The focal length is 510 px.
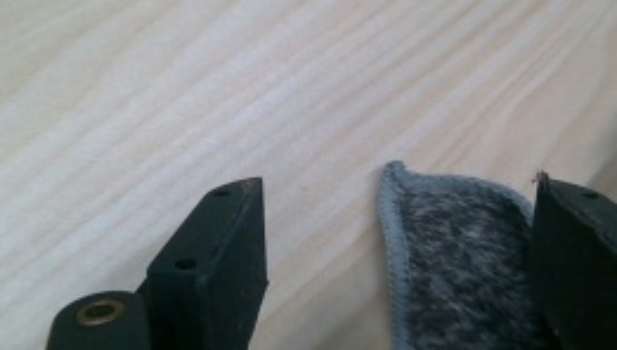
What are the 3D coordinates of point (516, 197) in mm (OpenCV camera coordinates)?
(62, 7, 148)

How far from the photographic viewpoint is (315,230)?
0.141m

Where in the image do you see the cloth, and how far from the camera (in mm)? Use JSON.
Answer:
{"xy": [459, 322], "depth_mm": 119}

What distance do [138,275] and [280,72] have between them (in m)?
0.073

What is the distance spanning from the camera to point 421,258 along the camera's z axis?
0.139 m

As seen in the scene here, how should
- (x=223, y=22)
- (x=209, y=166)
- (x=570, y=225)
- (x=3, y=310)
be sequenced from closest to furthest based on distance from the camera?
(x=570, y=225) → (x=3, y=310) → (x=209, y=166) → (x=223, y=22)

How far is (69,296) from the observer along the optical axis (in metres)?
0.129

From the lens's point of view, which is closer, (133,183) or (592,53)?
(133,183)

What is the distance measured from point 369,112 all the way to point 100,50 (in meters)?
0.082

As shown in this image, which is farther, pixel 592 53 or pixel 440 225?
pixel 592 53

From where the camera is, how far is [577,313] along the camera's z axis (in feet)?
0.264

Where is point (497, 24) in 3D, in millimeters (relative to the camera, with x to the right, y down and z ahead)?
(69, -54, 181)

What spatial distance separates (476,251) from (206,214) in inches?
3.01

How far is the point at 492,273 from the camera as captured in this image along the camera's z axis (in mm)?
128

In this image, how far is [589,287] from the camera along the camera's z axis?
77 mm

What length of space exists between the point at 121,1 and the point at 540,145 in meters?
0.140

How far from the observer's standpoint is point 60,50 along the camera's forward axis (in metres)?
0.157

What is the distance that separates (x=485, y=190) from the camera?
0.489 ft
